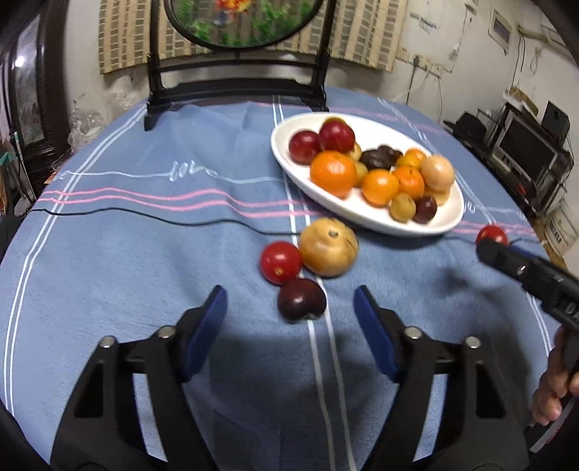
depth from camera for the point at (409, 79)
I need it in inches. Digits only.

34.6

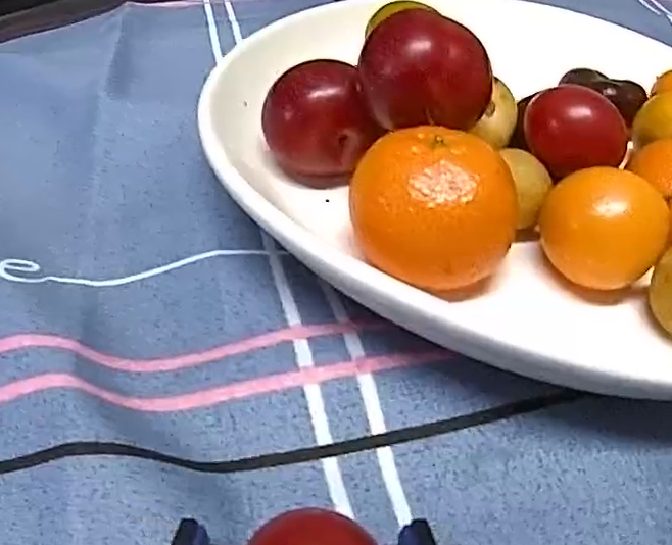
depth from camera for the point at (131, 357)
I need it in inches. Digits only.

6.4

